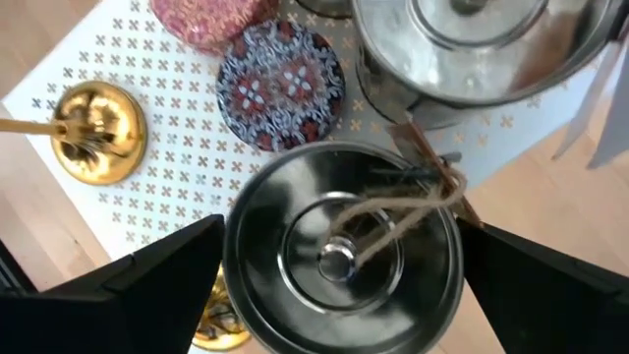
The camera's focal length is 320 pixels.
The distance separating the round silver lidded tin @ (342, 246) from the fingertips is 2 centimetres.
